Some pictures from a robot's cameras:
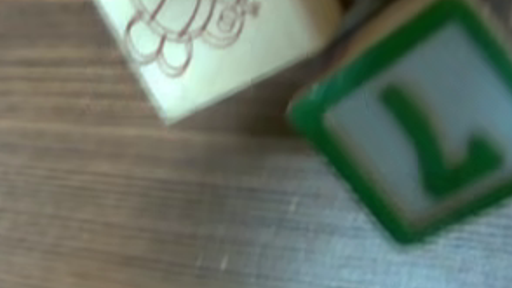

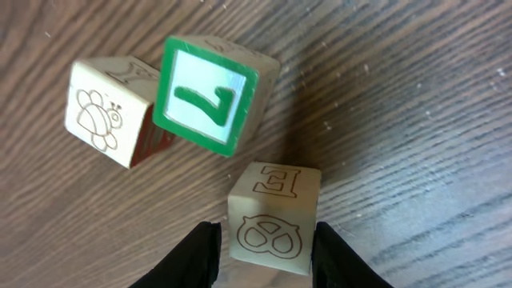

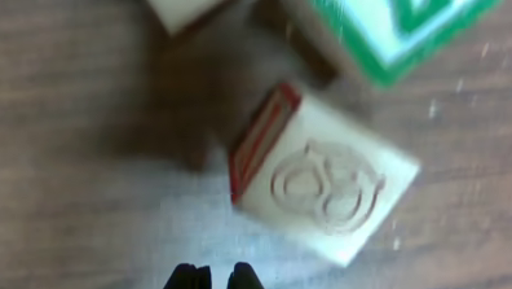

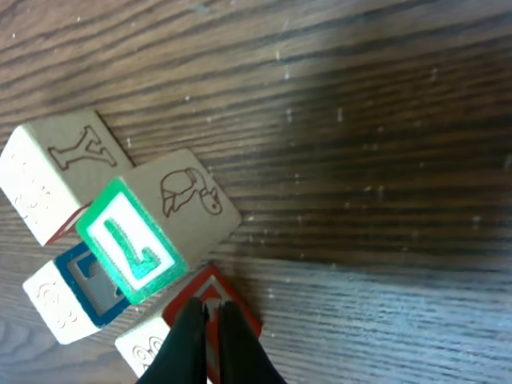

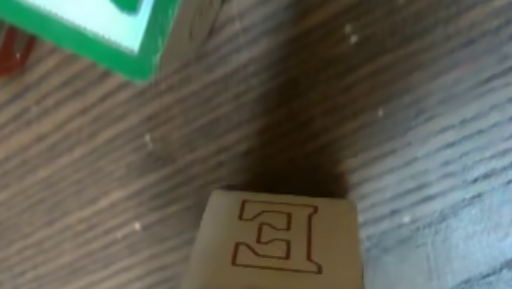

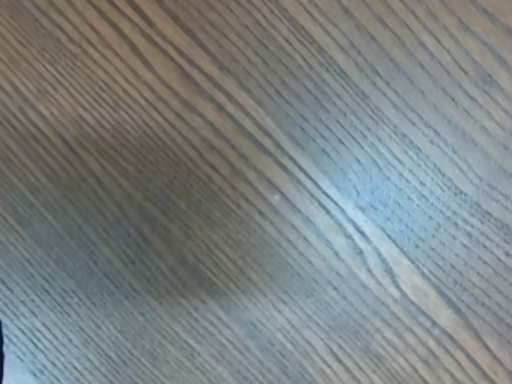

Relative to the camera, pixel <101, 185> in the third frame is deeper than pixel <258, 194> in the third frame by 3 cm.
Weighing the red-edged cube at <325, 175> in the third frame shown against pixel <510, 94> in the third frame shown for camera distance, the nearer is the red-edged cube at <325, 175> in the third frame shown.
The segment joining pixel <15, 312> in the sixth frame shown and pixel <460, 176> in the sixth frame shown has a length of 22 cm.
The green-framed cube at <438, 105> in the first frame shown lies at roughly 8 cm from the camera.
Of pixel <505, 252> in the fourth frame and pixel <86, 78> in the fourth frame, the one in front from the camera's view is pixel <505, 252> in the fourth frame.
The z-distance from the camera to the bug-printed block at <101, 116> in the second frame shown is 9 cm.
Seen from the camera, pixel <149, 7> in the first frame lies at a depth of 9 cm.
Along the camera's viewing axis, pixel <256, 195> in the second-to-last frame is 11 cm out.
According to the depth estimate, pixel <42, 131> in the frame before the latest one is 13 cm from the camera.
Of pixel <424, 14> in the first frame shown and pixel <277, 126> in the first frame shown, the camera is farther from pixel <277, 126> in the first frame shown.
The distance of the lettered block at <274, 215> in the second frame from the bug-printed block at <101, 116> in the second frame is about 7 cm.
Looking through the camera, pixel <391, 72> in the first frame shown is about 8 cm away.
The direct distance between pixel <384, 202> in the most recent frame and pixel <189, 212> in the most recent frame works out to 9 cm.
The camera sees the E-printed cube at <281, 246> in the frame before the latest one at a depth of 10 cm.
